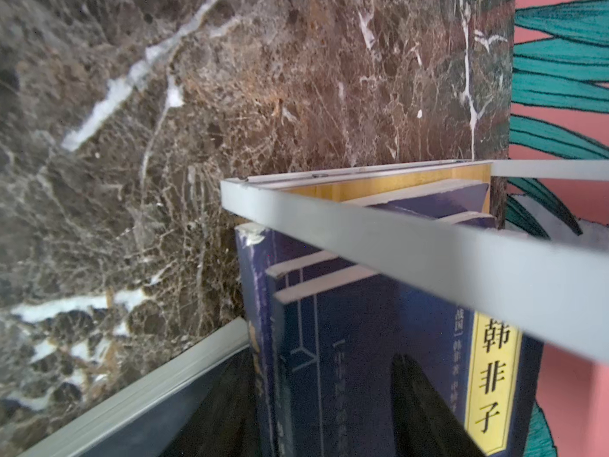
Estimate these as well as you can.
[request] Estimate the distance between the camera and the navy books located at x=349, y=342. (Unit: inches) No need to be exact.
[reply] Approx. 4 inches
